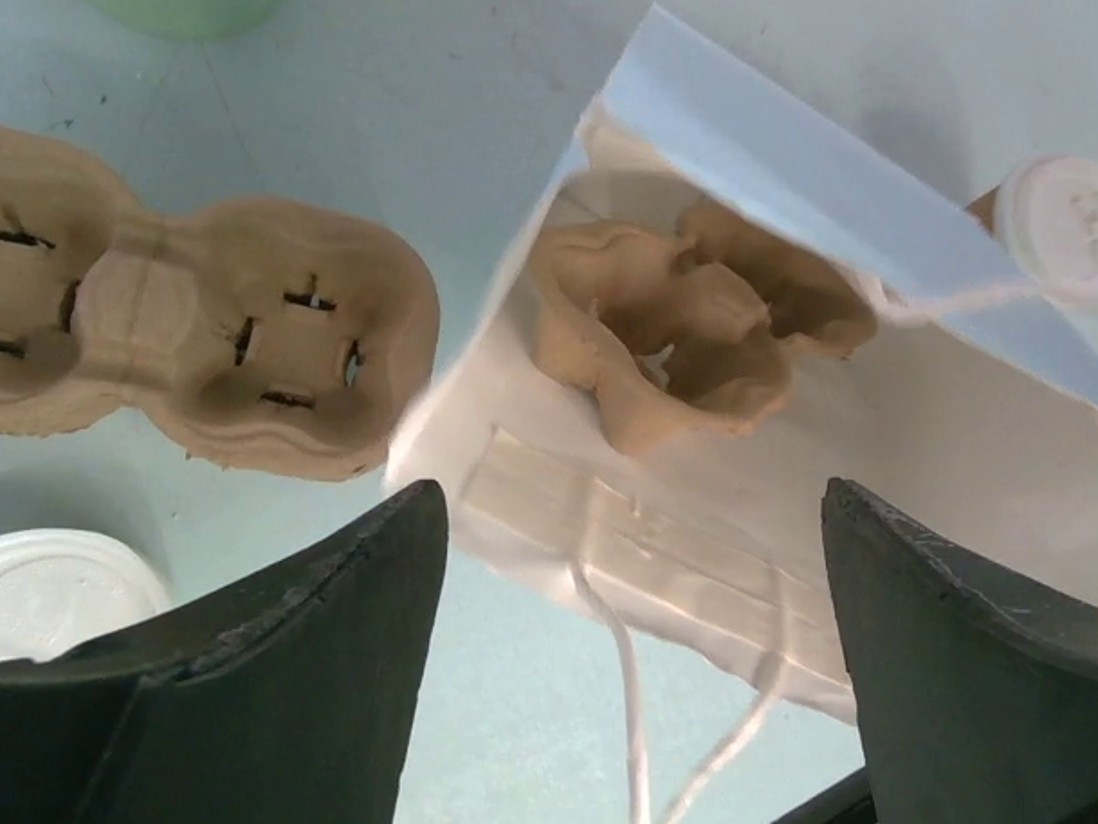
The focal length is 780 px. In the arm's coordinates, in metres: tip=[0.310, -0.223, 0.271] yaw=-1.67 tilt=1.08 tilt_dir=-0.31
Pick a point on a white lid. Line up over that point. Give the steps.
White lid: pixel (40, 590)
Spot straight below the gripper: (523, 508)
Error right in the picture ≈ -0.162 m
Error up in the picture ≈ -0.030 m
Picture right, in the arm's axes = (cos(yaw), sin(yaw)) = (cos(-1.67), sin(-1.67)) = (-0.099, -0.995)
Picture up, in the arm's axes = (-sin(yaw), cos(yaw)) = (0.995, -0.099)
Move = error right × picture right + error up × picture up = -0.162 × (-0.099, -0.995) + (-0.030) × (0.995, -0.099) = (-0.014, 0.164) m
New position = tip + move = (0.310, -0.223) + (-0.014, 0.164) = (0.296, -0.059) m
Distance to move = √((-0.014)² + 0.164²) = 0.165 m
Lined up before moving (within 0.02 m)? 0.165 ≥ 0.02, so no
